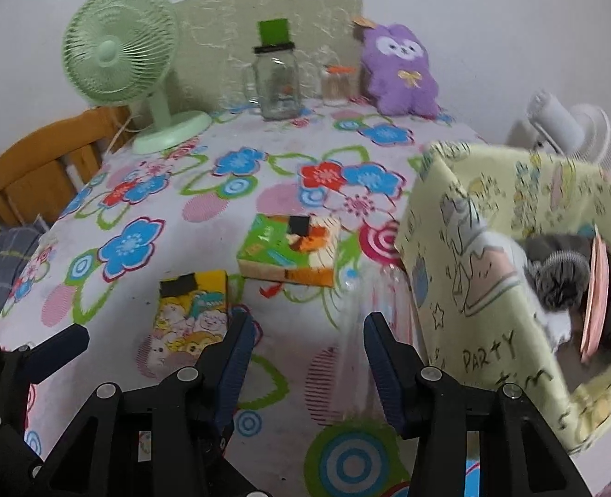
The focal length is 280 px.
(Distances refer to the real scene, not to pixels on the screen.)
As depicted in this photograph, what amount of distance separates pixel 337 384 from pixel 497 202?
0.526ft

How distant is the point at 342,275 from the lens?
8.41 inches

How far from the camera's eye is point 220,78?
53.0 centimetres

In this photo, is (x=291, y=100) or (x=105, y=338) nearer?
(x=105, y=338)

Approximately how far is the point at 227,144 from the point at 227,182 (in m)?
0.123

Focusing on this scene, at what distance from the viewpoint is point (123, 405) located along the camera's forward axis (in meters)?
0.060

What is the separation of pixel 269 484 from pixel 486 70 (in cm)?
83.6

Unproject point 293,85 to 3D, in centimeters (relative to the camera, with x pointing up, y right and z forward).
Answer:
(28.3, -2.1, 43.7)

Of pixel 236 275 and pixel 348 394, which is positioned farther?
pixel 236 275

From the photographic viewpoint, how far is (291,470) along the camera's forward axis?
0.119 meters

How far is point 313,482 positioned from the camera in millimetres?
112

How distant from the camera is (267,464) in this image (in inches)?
4.77

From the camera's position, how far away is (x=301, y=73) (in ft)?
1.753

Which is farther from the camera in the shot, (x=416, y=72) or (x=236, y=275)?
(x=416, y=72)

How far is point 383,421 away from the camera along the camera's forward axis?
134 millimetres

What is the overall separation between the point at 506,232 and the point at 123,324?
1.031 feet

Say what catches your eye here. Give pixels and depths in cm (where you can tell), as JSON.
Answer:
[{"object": "purple plush", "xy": [402, 66], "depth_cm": 41.6}, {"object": "white fan", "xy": [563, 125]}, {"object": "clear plastic packet", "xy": [380, 291]}, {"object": "yellow-green printed box", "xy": [485, 301], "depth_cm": 8.4}]

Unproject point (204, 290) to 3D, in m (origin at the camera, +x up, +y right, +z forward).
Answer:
(-0.028, -0.069, 0.182)
